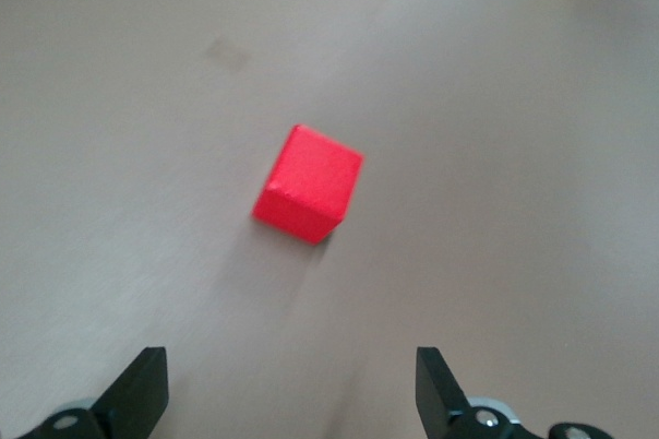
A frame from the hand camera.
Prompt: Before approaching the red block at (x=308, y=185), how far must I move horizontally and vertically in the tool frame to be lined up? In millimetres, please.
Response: 4 to the right, 62 up

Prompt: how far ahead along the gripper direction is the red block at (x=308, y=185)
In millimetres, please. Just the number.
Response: 86

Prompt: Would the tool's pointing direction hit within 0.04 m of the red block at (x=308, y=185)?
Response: nope

